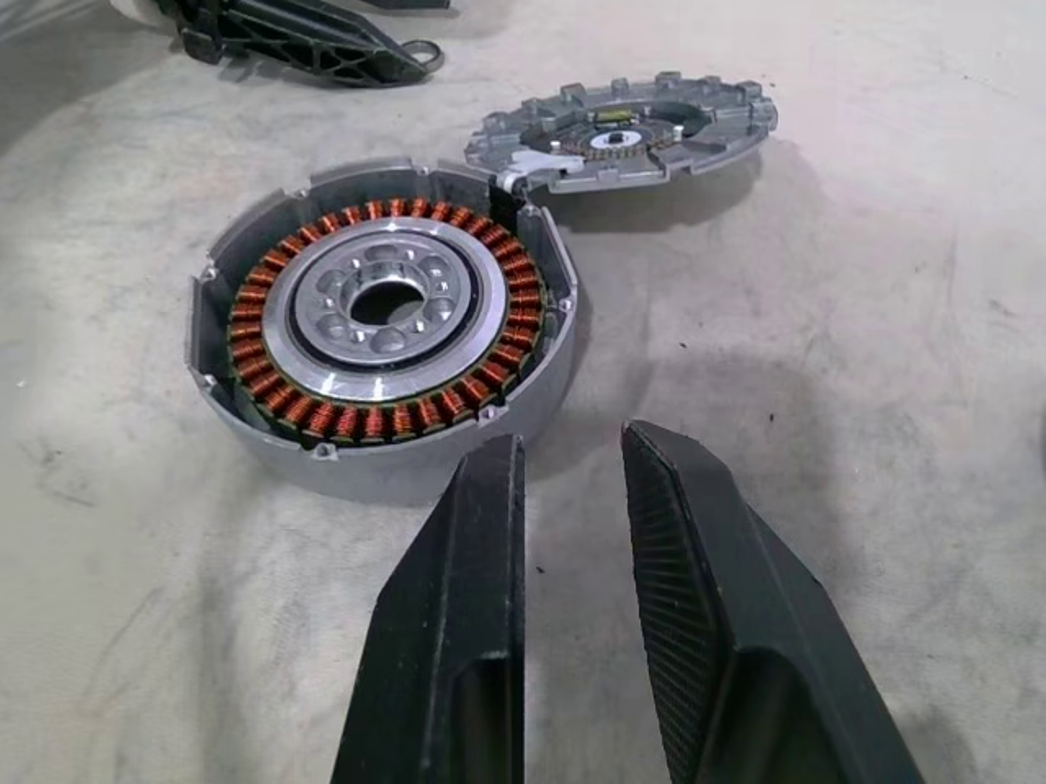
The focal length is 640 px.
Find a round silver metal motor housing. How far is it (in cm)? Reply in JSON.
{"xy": [339, 351], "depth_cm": 14.3}
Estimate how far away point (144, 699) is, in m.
0.127
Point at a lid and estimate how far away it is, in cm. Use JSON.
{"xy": [623, 134], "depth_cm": 19.0}
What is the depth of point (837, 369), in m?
0.166
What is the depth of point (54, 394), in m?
0.166
